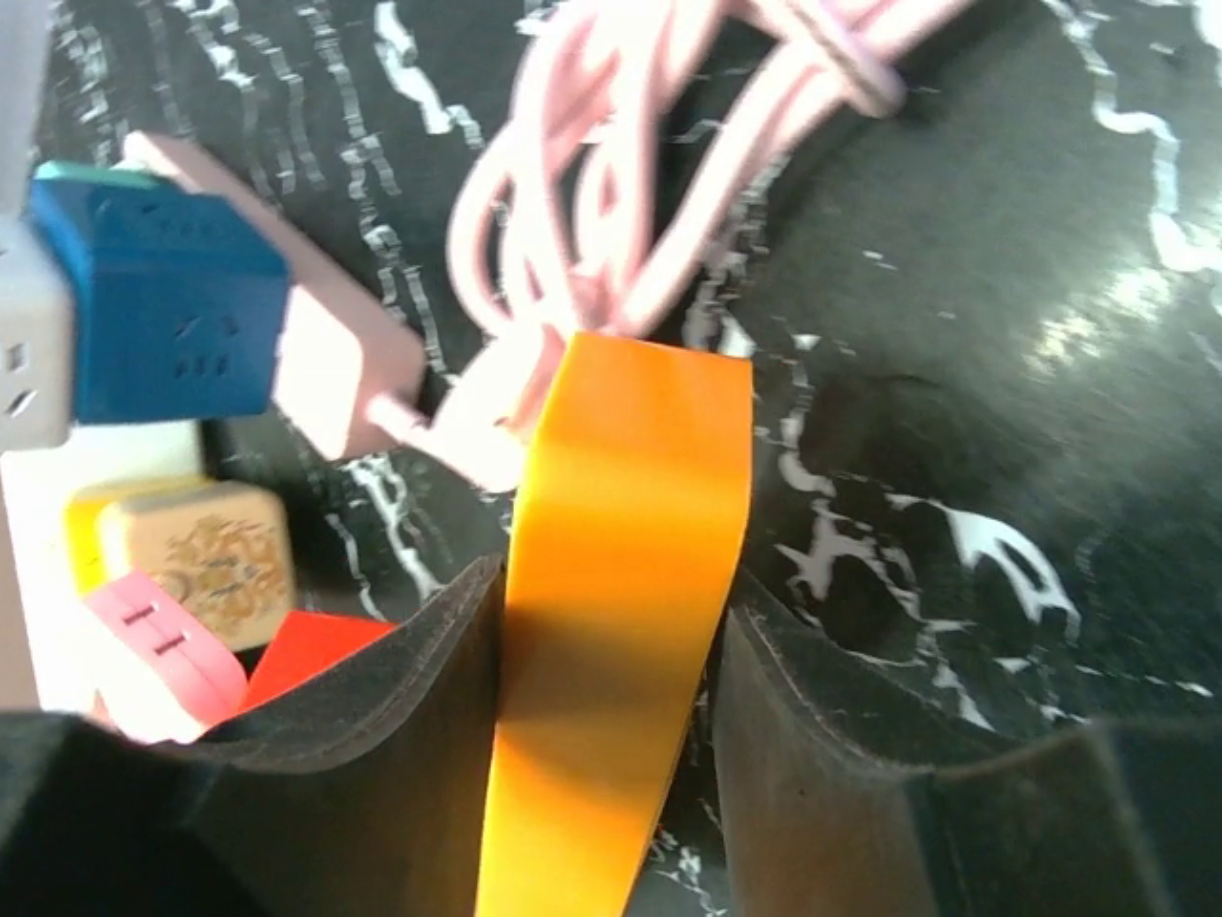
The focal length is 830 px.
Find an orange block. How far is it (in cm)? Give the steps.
Pixel: (638, 472)
Opposite edges: (504, 619), (706, 653)
Size in the image = sqrt((706 - 504)**2 + (653 - 619)**2) = 205 px
Physical size ~ 3.0 cm
Distance from the camera = focal length * physical size / size in the image = 830 * 3.0 / 205 = 12.1 cm
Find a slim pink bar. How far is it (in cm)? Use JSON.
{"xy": [352, 354], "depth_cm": 25.1}
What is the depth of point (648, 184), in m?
0.169
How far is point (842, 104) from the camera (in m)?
0.162
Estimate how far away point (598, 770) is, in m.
0.137
